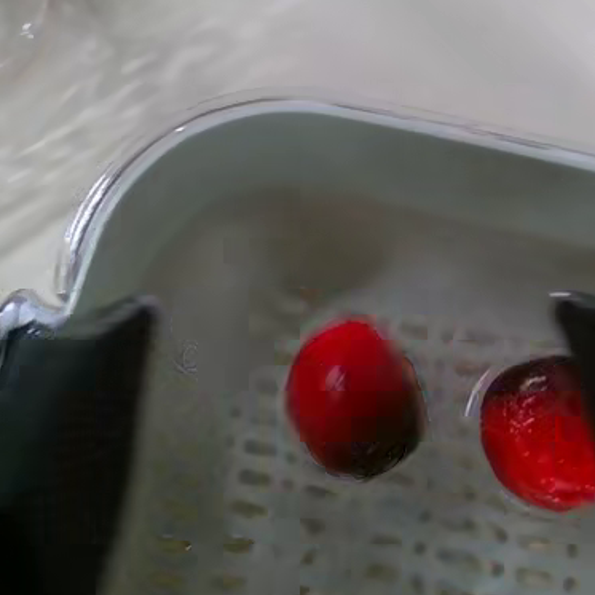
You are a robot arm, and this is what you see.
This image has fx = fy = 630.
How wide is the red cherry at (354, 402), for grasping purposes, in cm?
2.6 centimeters
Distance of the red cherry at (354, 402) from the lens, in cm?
11.8 centimeters
